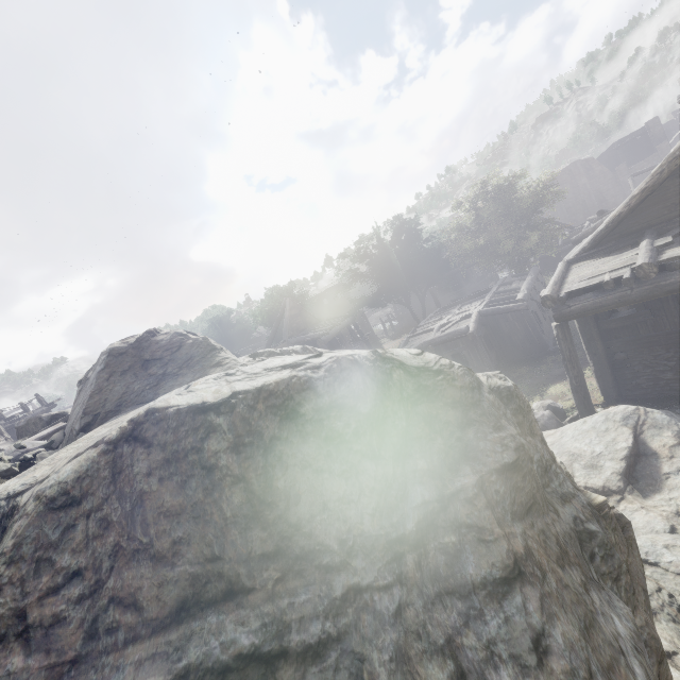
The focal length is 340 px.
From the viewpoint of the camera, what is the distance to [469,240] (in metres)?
28.0

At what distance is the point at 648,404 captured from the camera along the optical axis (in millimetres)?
10430

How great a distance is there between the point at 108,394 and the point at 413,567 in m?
2.37

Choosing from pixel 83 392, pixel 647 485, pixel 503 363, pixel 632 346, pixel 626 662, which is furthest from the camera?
pixel 503 363

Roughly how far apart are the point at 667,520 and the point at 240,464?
292 inches

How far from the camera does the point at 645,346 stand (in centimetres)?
1028

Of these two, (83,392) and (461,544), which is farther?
(83,392)

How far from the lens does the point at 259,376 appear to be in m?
1.61

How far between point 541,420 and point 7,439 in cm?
1633

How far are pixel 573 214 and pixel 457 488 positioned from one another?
75.2m

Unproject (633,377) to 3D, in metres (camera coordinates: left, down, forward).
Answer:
(-9.35, 1.20, 10.82)

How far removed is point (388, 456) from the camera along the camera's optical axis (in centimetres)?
160

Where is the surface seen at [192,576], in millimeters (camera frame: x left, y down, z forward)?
(504, 809, 1164)

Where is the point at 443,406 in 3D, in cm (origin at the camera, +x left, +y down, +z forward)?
(-57, 37, 187)

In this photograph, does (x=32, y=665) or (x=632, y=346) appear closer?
(x=32, y=665)

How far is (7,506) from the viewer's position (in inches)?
50.4

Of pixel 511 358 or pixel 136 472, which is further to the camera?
pixel 511 358

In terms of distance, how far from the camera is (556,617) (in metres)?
1.24

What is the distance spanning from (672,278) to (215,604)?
10.6 meters

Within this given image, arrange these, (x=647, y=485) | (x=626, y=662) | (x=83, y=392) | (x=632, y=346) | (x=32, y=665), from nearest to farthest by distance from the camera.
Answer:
1. (x=32, y=665)
2. (x=626, y=662)
3. (x=83, y=392)
4. (x=647, y=485)
5. (x=632, y=346)

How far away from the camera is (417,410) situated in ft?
5.92

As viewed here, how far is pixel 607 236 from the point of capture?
10.1 meters

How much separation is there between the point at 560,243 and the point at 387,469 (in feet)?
143
